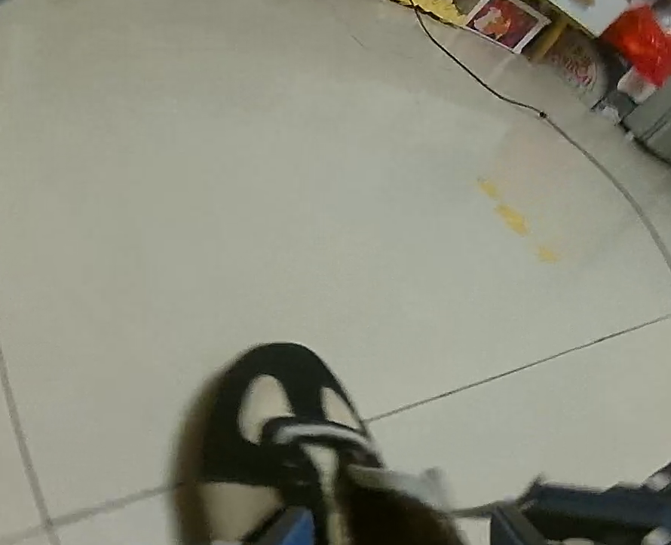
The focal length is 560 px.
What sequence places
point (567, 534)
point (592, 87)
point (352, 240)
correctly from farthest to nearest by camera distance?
1. point (592, 87)
2. point (352, 240)
3. point (567, 534)

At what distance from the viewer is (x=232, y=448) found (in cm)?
25.5

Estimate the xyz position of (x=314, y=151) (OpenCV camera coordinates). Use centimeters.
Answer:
(-2.2, -11.9, 54.8)

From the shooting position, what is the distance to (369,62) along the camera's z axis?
817mm

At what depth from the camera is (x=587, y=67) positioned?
1687mm

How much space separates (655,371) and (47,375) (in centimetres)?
71.1

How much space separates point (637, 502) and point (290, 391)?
180 millimetres

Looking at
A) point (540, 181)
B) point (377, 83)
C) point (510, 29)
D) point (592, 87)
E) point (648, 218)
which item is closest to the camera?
point (377, 83)

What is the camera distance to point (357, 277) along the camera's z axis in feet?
1.475

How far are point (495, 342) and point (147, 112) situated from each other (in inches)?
14.54

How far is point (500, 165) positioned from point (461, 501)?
1.918 feet

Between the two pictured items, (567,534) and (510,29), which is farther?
(510,29)

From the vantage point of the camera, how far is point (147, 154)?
16.56 inches

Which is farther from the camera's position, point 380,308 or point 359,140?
point 359,140

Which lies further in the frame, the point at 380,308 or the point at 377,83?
the point at 377,83

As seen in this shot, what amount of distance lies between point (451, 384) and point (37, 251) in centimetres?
31.1

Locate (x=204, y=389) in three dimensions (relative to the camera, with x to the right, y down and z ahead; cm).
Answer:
(-7.5, 6.4, 31.0)

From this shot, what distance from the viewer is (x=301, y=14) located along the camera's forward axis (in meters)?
0.817

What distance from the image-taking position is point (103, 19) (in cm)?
53.4

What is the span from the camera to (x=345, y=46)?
31.95 inches

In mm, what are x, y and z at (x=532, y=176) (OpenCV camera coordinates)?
(311, -164, 867)

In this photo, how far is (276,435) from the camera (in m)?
0.254

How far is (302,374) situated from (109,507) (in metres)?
0.124
